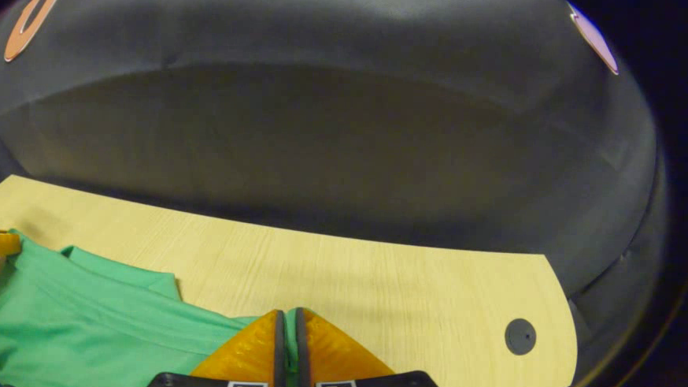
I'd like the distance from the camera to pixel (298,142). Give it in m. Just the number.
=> 0.215
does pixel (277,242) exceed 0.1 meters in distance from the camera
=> Yes.
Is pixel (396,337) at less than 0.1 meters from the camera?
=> No.
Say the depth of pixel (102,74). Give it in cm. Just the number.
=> 14.1
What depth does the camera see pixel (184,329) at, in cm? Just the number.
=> 12.7
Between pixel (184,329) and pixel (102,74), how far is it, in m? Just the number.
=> 0.295
